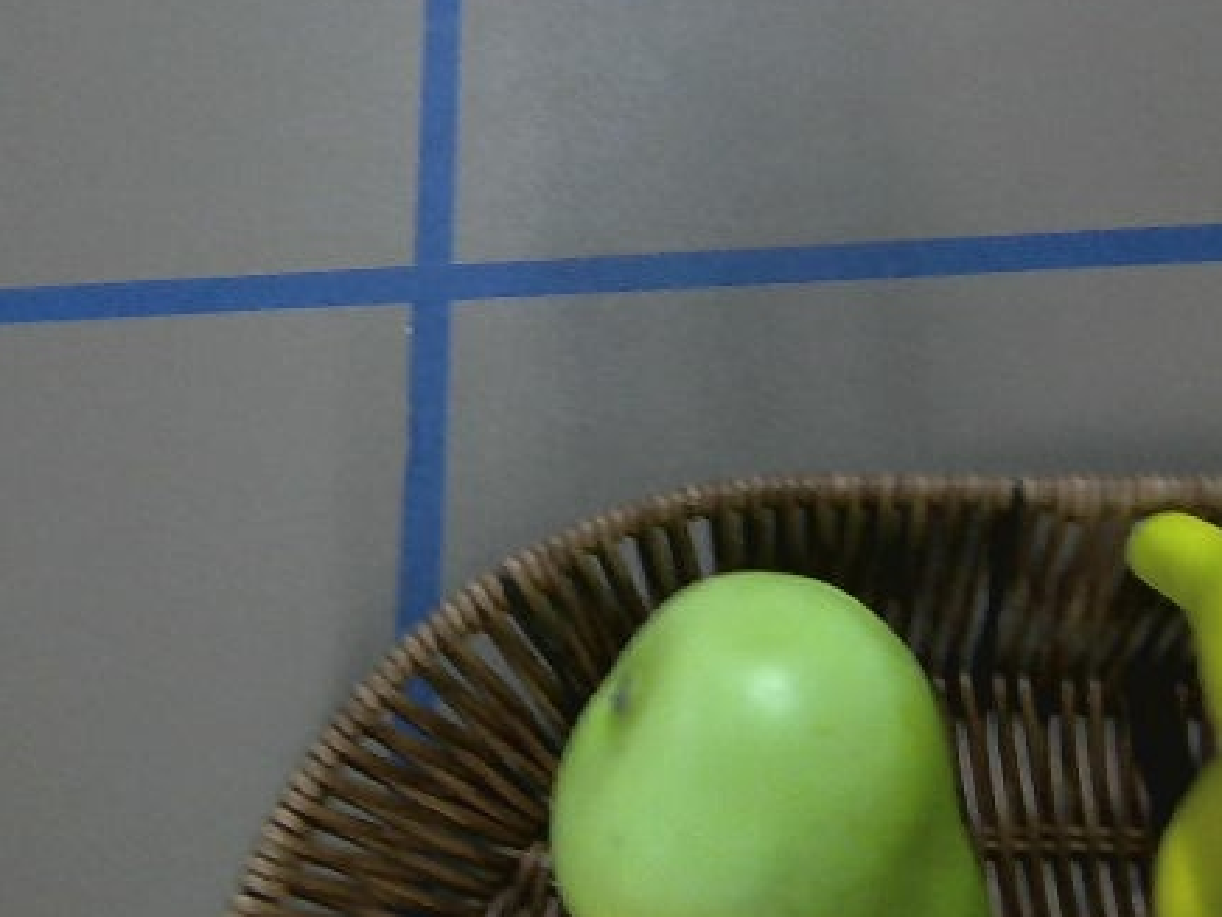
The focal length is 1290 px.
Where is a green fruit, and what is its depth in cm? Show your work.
Location: (758, 834)
Endpoints: (552, 861), (952, 761)
Apparent size = √((952 - 552)² + (861 - 761)²) = 412 px
True size ≈ 7.1 cm
Depth = focal length × true size / apparent size = 1290 × 7.1 / 412 = 22.2 cm
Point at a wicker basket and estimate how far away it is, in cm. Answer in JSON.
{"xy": [396, 876], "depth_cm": 26.4}
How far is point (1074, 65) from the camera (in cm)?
33.8
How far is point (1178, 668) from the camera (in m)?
0.270
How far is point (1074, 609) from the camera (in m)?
0.267
